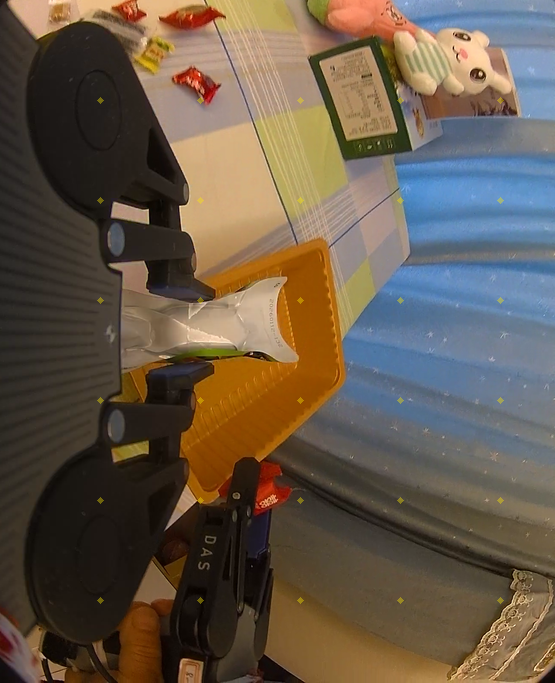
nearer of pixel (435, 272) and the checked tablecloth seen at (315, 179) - the checked tablecloth seen at (315, 179)
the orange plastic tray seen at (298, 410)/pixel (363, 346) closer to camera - the orange plastic tray seen at (298, 410)
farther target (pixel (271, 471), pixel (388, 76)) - pixel (388, 76)
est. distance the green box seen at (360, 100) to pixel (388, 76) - 6.6 cm
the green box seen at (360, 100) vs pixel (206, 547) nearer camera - pixel (206, 547)
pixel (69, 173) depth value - 4.3 cm
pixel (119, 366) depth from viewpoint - 6.2 cm
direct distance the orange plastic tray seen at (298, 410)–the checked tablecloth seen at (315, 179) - 33.4 cm
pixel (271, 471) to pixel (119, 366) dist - 18.6 cm
